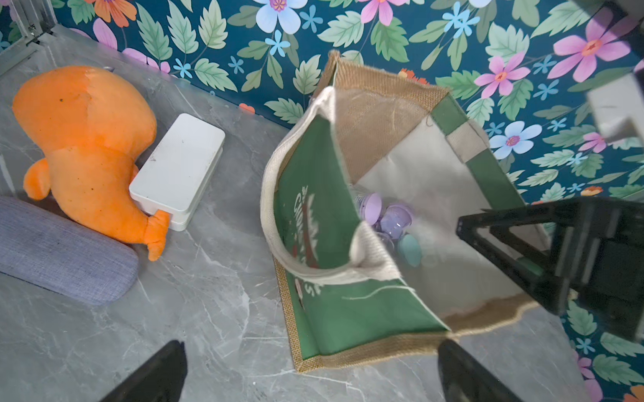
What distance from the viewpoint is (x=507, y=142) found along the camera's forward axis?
0.531 m

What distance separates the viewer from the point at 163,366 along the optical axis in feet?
0.258

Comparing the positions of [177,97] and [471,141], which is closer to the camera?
[471,141]

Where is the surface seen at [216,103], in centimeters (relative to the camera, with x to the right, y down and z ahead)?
(-19.5, -16.8, 47.3)

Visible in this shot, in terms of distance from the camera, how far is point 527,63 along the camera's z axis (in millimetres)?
417

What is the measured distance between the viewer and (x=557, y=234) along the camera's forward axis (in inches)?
6.55

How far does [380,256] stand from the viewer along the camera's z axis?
0.539ft

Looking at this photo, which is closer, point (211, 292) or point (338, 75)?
point (338, 75)

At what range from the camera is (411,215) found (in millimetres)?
388

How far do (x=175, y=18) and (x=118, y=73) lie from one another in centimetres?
12.4

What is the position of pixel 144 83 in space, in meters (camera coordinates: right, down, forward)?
(-0.297, -0.184, 0.426)

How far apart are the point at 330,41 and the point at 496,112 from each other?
1.073 feet

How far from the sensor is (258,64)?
455mm

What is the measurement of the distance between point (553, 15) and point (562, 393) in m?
0.623

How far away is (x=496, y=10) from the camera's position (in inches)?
14.62

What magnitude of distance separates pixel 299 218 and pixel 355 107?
139 millimetres

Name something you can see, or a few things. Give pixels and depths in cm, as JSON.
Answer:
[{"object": "grey-blue fabric case", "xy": [39, 251], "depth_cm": 23.7}, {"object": "orange plush toy", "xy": [88, 147], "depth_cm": 27.3}, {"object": "white box", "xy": [179, 167], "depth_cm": 32.3}]
